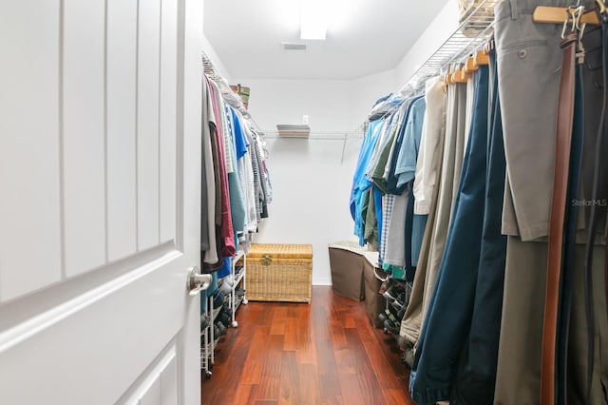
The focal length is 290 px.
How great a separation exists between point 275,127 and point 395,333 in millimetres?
2389

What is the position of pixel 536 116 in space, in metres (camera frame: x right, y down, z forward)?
(0.51, -0.19, 0.63)

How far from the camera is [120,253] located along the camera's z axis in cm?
46

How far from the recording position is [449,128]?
1027mm

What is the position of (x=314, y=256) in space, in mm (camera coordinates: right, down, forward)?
(126, 618, 3348)

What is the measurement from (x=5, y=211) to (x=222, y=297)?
153 centimetres

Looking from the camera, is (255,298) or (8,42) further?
(255,298)

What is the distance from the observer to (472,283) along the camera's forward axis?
755 millimetres

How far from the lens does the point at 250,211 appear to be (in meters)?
1.78

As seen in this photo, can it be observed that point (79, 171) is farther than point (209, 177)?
No

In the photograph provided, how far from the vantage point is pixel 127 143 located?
1.55 feet

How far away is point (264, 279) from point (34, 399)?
2.55m

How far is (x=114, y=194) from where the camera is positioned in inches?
17.3

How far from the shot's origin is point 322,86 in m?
3.27

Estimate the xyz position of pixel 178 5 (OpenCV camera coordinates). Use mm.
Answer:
(-280, -439, 647)

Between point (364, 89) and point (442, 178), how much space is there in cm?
247

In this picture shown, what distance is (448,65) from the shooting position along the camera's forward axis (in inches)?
48.4

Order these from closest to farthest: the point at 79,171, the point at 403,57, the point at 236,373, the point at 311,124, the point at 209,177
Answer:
the point at 79,171 < the point at 209,177 < the point at 236,373 < the point at 403,57 < the point at 311,124

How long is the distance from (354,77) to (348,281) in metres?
2.19

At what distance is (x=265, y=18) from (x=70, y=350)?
2.37 metres

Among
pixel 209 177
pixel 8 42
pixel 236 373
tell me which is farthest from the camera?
pixel 236 373

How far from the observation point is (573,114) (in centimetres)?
59
